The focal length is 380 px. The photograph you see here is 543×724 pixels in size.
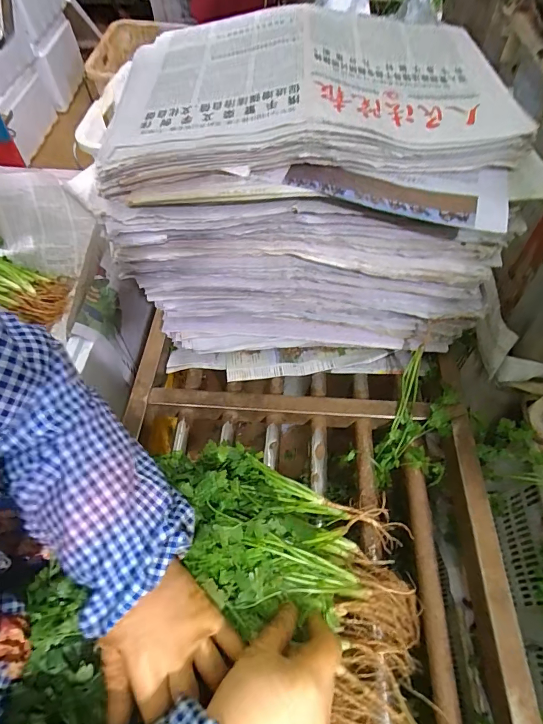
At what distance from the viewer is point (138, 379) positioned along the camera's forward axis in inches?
20.92

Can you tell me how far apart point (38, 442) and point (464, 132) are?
47.6 centimetres

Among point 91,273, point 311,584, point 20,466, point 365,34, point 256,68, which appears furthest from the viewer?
point 91,273

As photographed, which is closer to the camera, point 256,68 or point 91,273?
point 256,68

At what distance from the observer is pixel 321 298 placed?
1.516 ft

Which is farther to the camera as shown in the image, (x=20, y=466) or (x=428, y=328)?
(x=428, y=328)

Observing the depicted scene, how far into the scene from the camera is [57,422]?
1.012ft

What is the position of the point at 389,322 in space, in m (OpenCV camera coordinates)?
(0.150, -0.048, 0.494)

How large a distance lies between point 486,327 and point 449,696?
551mm

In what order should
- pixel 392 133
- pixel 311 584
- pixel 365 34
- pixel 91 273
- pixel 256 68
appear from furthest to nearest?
pixel 91 273 > pixel 365 34 > pixel 256 68 > pixel 392 133 > pixel 311 584

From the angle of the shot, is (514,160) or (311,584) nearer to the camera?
(311,584)

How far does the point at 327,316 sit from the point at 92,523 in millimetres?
349

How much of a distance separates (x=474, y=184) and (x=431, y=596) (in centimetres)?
41.3

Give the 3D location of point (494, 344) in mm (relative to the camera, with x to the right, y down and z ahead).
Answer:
(385, -27, 669)

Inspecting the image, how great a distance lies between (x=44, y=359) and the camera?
302 millimetres

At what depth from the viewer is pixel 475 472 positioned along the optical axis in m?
0.451

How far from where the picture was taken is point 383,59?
1.512ft

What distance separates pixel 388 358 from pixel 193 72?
1.400 feet

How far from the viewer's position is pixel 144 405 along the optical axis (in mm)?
507

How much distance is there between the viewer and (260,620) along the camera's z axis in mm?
338

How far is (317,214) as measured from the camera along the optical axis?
14.77 inches

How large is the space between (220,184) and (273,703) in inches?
16.64

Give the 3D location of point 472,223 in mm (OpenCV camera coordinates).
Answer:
(170, -116, 335)
